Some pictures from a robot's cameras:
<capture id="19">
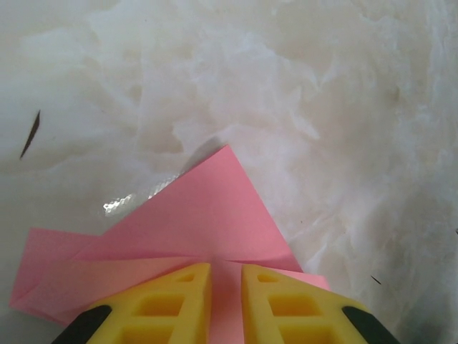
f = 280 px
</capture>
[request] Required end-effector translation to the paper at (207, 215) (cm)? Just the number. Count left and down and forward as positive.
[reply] (0.7, -1.6, 1.2)
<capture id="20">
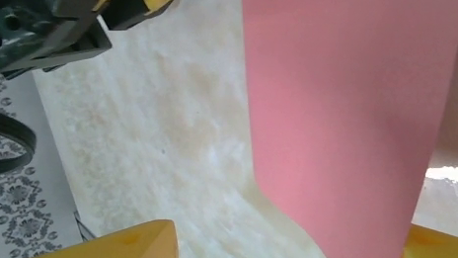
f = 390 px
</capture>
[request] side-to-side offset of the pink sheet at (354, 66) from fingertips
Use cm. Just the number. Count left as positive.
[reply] -2.4
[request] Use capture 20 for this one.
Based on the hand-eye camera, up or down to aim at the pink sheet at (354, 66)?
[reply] up
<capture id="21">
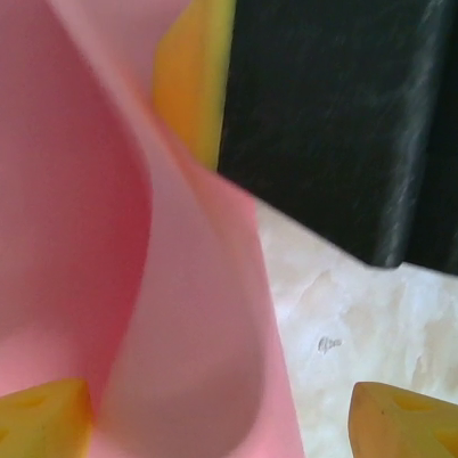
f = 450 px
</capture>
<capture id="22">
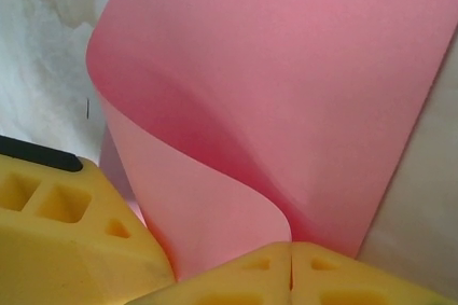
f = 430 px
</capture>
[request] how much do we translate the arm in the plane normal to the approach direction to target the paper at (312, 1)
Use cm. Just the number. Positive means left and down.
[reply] (-0.4, -5.4)
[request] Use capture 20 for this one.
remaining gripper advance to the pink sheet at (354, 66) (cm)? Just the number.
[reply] 4.3
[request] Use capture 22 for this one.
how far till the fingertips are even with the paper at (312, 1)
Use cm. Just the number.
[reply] 1.3
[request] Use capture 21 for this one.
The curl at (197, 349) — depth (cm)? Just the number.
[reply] 14.5
